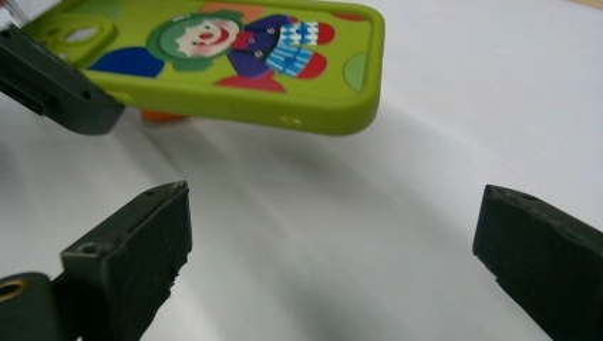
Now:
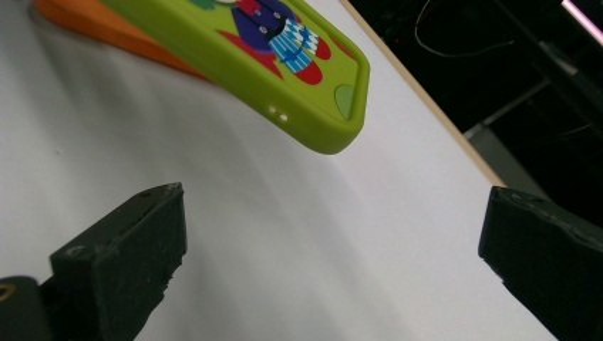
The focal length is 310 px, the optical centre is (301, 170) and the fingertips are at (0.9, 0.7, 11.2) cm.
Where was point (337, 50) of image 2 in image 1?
[343, 22]
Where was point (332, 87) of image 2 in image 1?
[339, 66]
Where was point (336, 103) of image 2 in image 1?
[346, 80]
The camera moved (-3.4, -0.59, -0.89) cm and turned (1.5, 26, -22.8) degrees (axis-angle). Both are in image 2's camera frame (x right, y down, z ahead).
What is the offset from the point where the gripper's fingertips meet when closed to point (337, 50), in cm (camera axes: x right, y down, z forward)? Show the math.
Match in image 1: (343, 22)
Lens distortion: small
Without the rotation = (343, 22) rotated by (-1.5, -26, 22.8) degrees = (257, 31)
Shift in x = 257 − 337 = -80 px
Pixels from centre = 257 − 301 = -44 px
Depth = (focal length × move right − pixels from centre × move ahead) ÷ shift = (310 × (-3.4) − (-44) × (-0.89)) ÷ (-80) = (-1054 − 39.16) ÷ (-80) = -1093.16 ÷ (-80) = 13.7 cm
Right of the camera = (x − centre x) × depth ÷ focal length = (337 − 301) × 13.7 ÷ 310 = 1.6 cm
Down from the camera = (y − centre y) × depth ÷ focal length = (50 − 170) × 13.7 ÷ 310 = -5.3 cm
Offset = (right, down, depth) − fingertips = (1.6, -5.3, 13.7) − (0.9, 0.7, 11.2) = (0.7, -6.0, 2.5) cm
Would the fingertips close on that exact spot? no
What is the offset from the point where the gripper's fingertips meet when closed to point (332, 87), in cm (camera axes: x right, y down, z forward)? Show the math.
Match in image 1: (339, 66)
Lens distortion: small
Without the rotation = (339, 66) rotated by (-1.5, -26, 22.8) degrees = (236, 68)
Shift in x = 236 − 332 = -96 px
Pixels from centre = 236 − 301 = -65 px
Depth = (focal length × move right − pixels from centre × move ahead) ÷ shift = (310 × (-3.4) − (-65) × (-0.89)) ÷ (-96) = (-1054 − 57.85) ÷ (-96) = -1111.85 ÷ (-96) = 11.6 cm
Right of the camera = (x − centre x) × depth ÷ focal length = (332 − 301) × 11.6 ÷ 310 = 1.2 cm
Down from the camera = (y − centre y) × depth ÷ focal length = (87 − 170) × 11.6 ÷ 310 = -3.1 cm
Offset = (right, down, depth) − fingertips = (1.2, -3.1, 11.6) − (0.9, 0.7, 11.2) = (0.3, -3.8, 0.4) cm
Would the fingertips close on that exact spot? no
